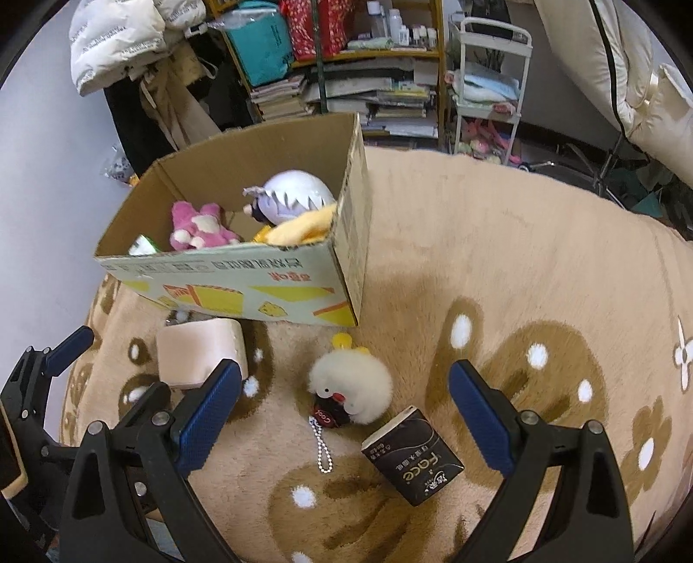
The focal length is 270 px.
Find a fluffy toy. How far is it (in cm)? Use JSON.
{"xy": [351, 383], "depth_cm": 17.2}
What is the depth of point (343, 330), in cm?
22.1
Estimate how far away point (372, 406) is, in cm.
16.9
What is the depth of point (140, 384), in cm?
22.5
